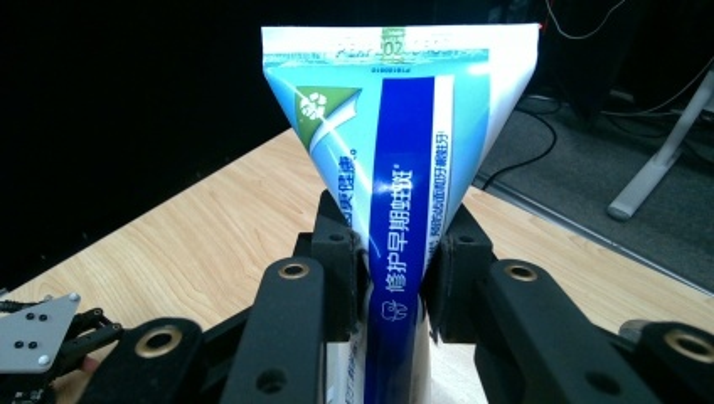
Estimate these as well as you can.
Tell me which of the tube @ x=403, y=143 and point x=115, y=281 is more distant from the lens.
Point x=115, y=281.

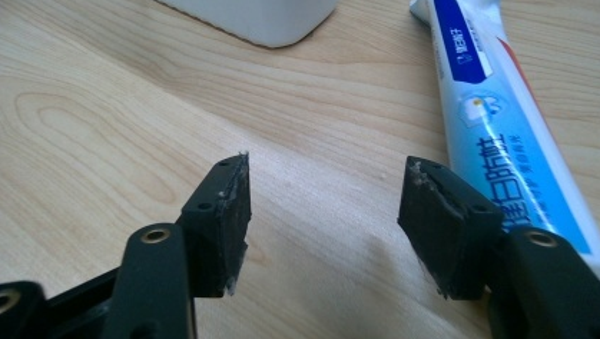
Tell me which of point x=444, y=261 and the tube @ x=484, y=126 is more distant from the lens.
The tube @ x=484, y=126.

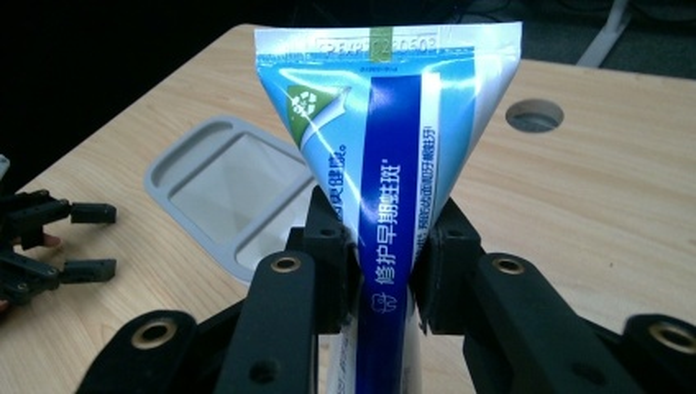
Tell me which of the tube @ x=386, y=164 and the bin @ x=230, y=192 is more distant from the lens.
The bin.

